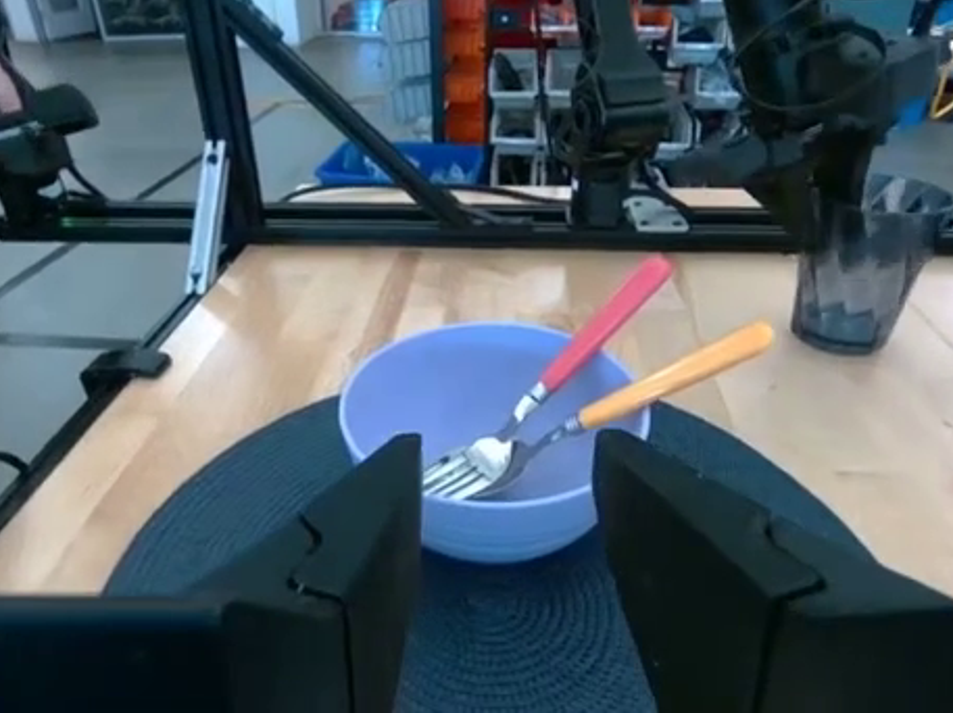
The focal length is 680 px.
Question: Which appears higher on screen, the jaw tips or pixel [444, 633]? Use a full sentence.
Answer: In the frame, the jaw tips appear higher than pixel [444, 633].

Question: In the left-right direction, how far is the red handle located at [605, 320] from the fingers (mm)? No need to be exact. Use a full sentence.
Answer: Compared with the fingertips, the red handle located at [605, 320] sits off to the side by 77mm right.

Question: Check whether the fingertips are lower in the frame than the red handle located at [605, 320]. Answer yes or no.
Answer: Yes.

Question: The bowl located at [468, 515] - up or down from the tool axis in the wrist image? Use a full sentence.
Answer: To aim directly at the bowl located at [468, 515], the end effector must shift, in its own camera frame, down.

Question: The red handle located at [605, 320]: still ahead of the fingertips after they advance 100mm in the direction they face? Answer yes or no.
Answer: Yes

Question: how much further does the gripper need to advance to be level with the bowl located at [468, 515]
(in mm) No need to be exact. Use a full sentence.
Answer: Along the gripper's pointing direction, the bowl located at [468, 515] lies ahead of the fingertips by 138mm.

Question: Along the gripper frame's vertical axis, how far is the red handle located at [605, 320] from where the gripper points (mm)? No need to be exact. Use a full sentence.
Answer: The TCP, moving up or down in the gripper's frame to center on the red handle located at [605, 320], needs to go 60mm down.

